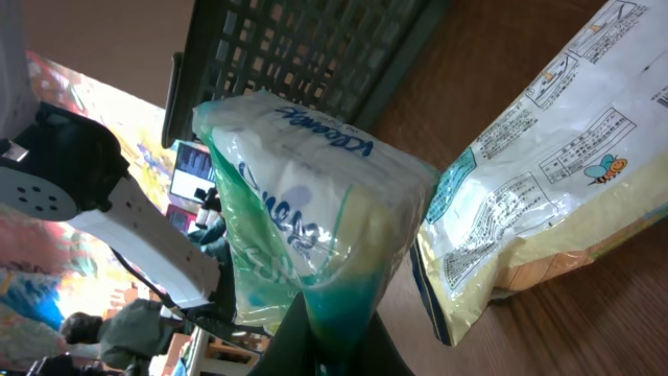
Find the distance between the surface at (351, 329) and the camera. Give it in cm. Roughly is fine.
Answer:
Approx. 7 cm.
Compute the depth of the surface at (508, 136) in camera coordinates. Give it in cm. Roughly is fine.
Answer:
Approx. 22 cm.
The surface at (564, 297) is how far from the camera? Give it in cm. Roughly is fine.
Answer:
Approx. 18 cm.
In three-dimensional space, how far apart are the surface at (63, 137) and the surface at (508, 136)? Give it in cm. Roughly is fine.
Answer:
Approx. 39 cm.
